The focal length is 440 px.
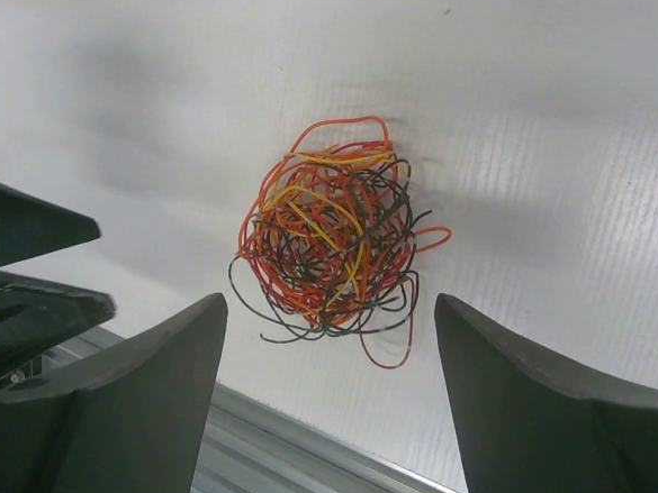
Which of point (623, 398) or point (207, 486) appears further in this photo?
point (207, 486)

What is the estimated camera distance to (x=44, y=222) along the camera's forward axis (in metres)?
0.266

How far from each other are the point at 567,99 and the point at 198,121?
8.89 inches

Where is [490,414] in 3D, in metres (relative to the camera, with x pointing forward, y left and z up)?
(0.096, -0.036, -0.037)

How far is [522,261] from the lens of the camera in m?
0.226

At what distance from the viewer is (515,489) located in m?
0.083

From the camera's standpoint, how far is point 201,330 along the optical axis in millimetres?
123

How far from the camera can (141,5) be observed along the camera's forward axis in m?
0.313

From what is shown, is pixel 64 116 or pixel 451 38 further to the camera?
pixel 64 116

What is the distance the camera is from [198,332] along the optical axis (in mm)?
119

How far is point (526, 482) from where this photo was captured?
0.078 meters

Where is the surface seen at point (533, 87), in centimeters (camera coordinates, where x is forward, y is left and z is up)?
(21.0, -9.8, 7.7)

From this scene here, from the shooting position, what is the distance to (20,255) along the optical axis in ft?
0.876

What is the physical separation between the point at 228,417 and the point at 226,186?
6.92 inches

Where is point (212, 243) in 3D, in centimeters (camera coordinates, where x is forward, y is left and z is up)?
(31.6, 8.3, 0.3)

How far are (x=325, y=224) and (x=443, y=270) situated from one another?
0.072 metres

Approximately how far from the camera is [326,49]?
0.254m

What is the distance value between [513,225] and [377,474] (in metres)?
0.186

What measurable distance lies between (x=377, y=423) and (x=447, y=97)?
20.2 cm

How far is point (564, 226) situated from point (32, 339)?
0.252 metres

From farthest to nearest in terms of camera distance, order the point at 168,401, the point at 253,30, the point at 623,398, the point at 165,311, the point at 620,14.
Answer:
the point at 165,311, the point at 253,30, the point at 620,14, the point at 168,401, the point at 623,398

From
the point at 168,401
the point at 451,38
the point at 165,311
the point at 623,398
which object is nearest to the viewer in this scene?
the point at 623,398
